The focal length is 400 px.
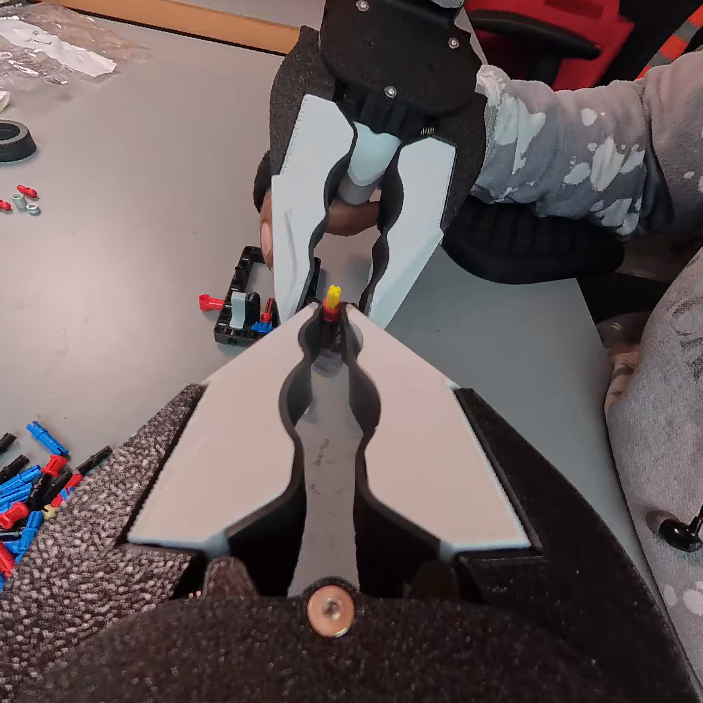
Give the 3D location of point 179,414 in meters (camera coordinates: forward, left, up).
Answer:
(0.086, 0.038, -0.014)

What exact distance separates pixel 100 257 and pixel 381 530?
0.28 meters

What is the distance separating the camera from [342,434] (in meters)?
0.22

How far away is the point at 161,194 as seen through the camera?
0.32 metres

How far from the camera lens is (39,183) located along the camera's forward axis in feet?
0.99

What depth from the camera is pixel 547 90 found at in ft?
1.00

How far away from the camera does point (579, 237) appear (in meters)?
0.35

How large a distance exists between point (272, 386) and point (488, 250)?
269 millimetres

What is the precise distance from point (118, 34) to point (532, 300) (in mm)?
571

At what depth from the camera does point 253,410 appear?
0.09 m

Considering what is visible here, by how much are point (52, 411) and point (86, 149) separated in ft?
0.86

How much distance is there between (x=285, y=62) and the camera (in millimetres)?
169

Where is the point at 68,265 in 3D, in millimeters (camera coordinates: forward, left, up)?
(258, 187, 57)

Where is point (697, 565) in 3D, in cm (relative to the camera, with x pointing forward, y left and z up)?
(18.5, -15.1, -9.4)

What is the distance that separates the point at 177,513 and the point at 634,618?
69mm

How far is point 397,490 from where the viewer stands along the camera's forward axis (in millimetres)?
73

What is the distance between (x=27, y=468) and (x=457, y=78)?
26.3 centimetres

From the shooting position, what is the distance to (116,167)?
33.1cm
